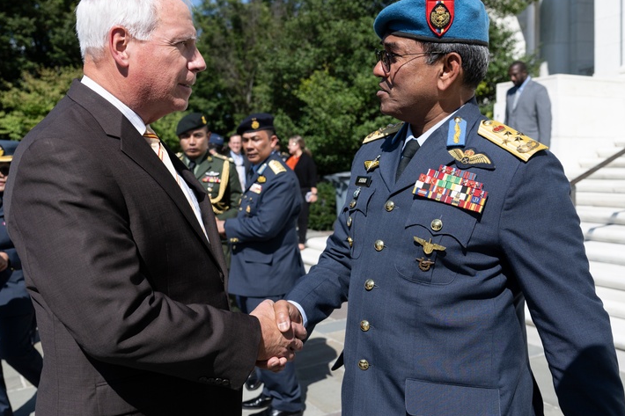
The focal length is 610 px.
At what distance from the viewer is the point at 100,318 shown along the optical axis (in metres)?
1.39

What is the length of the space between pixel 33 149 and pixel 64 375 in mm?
577

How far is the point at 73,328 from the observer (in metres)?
1.43

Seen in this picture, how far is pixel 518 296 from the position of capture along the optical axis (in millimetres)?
1749

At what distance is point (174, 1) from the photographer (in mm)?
1717

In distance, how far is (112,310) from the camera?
1383 mm

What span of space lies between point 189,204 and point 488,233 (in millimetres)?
809

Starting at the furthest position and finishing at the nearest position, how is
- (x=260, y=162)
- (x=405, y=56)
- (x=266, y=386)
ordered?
(x=260, y=162)
(x=266, y=386)
(x=405, y=56)

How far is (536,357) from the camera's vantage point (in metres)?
5.30

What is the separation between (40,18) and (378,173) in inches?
1024

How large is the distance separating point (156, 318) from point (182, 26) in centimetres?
82

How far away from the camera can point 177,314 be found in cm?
147

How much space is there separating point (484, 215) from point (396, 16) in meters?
0.70

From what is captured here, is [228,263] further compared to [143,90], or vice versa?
[228,263]

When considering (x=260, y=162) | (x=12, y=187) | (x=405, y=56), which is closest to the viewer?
(x=12, y=187)

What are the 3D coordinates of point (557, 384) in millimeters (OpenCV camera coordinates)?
(625, 452, 1569)

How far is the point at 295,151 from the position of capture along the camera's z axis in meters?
11.0

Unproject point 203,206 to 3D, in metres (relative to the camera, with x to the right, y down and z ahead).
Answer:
(-0.34, -0.01, 1.91)

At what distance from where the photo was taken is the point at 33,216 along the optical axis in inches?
56.5

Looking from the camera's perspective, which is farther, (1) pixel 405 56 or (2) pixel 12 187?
(1) pixel 405 56

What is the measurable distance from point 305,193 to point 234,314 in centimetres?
929

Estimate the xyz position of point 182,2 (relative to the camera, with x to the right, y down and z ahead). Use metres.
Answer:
(-0.37, -0.59, 1.75)
